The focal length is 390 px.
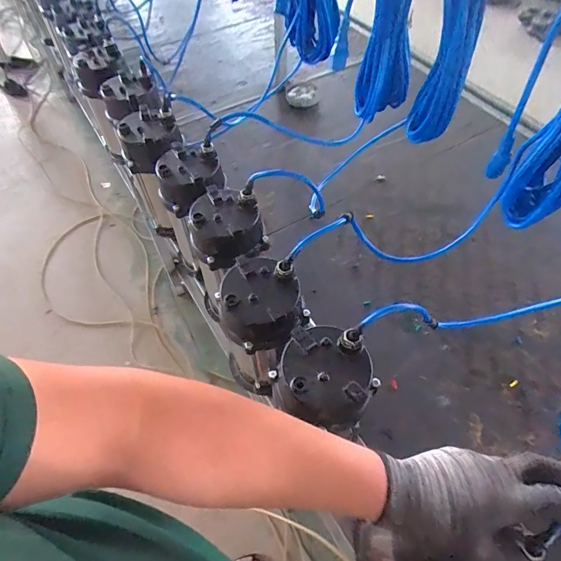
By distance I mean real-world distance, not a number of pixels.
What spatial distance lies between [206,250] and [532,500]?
50.2 centimetres

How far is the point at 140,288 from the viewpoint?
1.810m

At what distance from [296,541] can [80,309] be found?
1.369 m

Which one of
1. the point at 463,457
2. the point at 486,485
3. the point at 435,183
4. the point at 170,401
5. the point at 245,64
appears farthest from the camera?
the point at 245,64

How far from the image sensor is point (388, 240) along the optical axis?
911 mm

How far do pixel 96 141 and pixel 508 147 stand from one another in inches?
90.01

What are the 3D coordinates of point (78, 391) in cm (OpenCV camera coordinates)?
(-14.9, 8.2, 28.6)

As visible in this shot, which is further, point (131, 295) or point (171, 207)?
point (131, 295)

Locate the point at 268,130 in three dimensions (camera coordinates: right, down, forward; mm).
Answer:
(-35, -416, 1077)

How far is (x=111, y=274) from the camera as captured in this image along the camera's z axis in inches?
75.56

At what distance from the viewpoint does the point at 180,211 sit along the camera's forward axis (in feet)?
2.240

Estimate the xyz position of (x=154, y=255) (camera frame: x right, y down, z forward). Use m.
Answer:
(-0.600, -0.118, 1.853)

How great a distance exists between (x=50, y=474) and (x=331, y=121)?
1071 millimetres

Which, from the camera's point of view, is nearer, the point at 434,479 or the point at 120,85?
the point at 434,479

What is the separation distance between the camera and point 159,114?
750 millimetres

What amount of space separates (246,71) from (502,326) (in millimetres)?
1229

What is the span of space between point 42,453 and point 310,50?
844 millimetres

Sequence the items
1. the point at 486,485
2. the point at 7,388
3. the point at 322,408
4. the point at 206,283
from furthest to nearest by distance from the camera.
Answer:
the point at 206,283 > the point at 322,408 > the point at 486,485 > the point at 7,388

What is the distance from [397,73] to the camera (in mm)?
616

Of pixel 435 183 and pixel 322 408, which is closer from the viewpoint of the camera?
pixel 322 408

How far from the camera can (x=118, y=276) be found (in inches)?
75.06

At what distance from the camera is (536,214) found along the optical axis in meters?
0.489

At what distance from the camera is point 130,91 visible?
86.0cm
